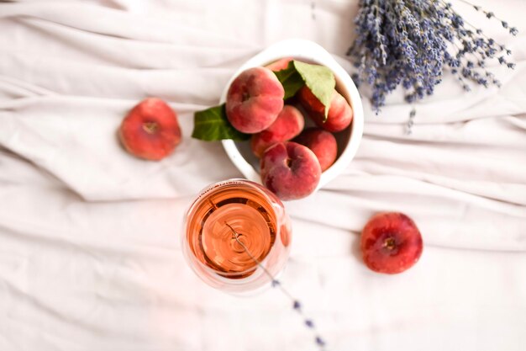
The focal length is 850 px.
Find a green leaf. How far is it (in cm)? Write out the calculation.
Position in the image: (318, 82)
Edges: (298, 61), (329, 106)
Size in the image = sqrt((329 - 298)**2 + (106 - 61)**2) = 55 px
Physical size ~ 4.5 cm
Depth = focal length * physical size / size in the image = 850 * 4.5 / 55 = 69.5 cm
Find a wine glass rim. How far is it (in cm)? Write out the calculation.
Position in the image: (218, 187)
Edges: (217, 273), (244, 178)
Size in the image = sqrt((244 - 217)**2 + (273 - 178)**2) = 99 px
Physical size ~ 8.0 cm
Depth = focal length * physical size / size in the image = 850 * 8.0 / 99 = 68.7 cm
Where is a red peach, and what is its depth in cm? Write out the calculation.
Position in the image: (254, 100)
Edges: (240, 131), (267, 68)
Size in the image = sqrt((267 - 240)**2 + (131 - 68)**2) = 69 px
Physical size ~ 5.6 cm
Depth = focal length * physical size / size in the image = 850 * 5.6 / 69 = 69.0 cm
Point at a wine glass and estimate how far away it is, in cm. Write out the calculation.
Position in the image: (236, 236)
Edges: (232, 179), (241, 292)
Size in the image = sqrt((241 - 232)**2 + (292 - 179)**2) = 113 px
Physical size ~ 9.4 cm
Depth = focal length * physical size / size in the image = 850 * 9.4 / 113 = 70.7 cm
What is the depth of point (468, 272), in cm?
78.2
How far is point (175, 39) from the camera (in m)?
0.783
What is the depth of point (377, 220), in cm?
76.5
